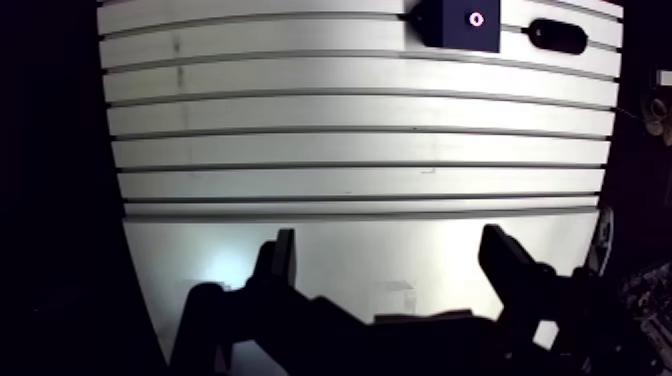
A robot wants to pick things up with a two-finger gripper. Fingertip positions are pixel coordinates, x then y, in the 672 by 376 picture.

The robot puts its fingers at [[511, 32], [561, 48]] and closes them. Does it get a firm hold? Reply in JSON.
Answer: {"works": false, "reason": "finger_hits_object"}

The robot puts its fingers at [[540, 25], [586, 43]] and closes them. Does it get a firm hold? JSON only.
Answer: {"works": true}

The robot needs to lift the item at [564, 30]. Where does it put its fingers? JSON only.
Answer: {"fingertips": [[541, 46], [583, 27]]}

